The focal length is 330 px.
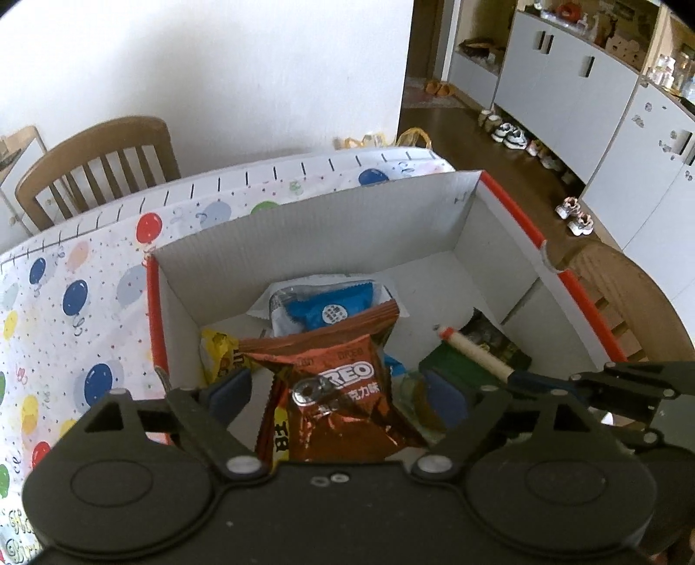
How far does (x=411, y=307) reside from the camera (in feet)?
0.941

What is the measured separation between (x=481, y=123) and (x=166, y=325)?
2.323 metres

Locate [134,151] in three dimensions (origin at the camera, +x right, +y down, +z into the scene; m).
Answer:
(-0.453, -0.317, 0.549)

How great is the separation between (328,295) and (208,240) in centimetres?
9.6

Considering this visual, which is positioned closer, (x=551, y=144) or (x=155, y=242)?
(x=155, y=242)

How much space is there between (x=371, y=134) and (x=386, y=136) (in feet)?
0.211

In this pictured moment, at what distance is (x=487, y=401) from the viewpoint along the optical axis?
3.43 inches

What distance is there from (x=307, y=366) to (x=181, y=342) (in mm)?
110

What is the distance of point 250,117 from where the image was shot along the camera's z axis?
89.3 cm

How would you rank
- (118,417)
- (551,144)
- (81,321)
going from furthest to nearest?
(551,144) > (81,321) > (118,417)

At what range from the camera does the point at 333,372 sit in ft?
0.455

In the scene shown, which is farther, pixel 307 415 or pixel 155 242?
pixel 155 242

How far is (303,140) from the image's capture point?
3.385ft

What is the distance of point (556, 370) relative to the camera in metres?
0.212

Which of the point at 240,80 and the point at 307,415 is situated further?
the point at 240,80

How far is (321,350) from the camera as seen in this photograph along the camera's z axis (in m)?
0.147

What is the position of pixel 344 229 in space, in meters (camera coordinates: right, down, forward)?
(0.002, -0.051, 0.244)

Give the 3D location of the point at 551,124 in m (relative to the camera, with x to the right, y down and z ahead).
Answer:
(1.243, -1.025, 1.424)

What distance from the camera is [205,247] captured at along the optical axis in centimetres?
20.4

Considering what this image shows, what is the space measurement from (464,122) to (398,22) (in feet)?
4.763

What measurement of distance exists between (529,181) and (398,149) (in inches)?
64.13

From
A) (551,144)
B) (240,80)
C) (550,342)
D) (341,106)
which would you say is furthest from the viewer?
(551,144)

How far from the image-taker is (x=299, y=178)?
0.372 meters
